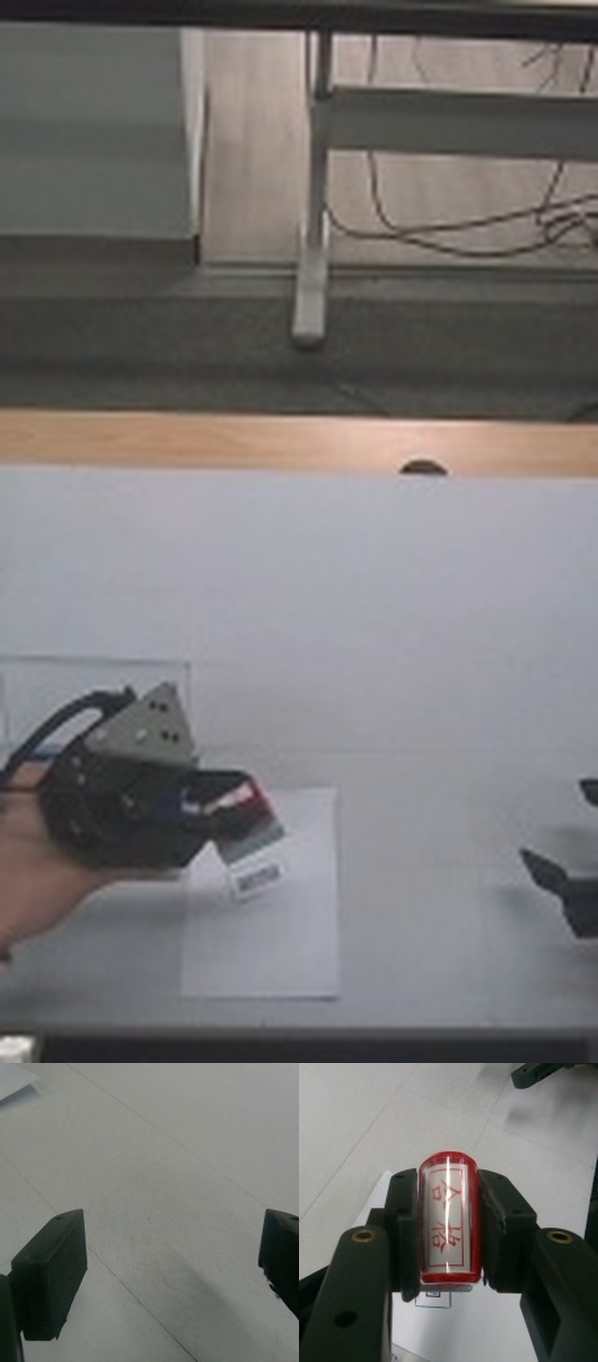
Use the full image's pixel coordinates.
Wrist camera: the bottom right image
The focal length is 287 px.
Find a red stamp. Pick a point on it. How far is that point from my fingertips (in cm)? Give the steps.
Where the fingertips would meet: at (439, 1208), depth ≈ 10.8 cm
Red stamp: at (450, 1221), depth ≈ 10.1 cm
Ahead = object depth - fingertip depth = 10.1 - 10.8 = -0.7 cm
Right of the fingertips ≈ 0.3 cm
Down from the fingertips ≈ 0.5 cm
Total distance = √(ahead² + right² + down²) = √((-0.7)² + 0.3² + 0.5²) = 0.9 cm
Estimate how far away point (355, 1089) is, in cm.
27.0
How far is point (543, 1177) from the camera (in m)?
0.250
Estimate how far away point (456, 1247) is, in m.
0.099
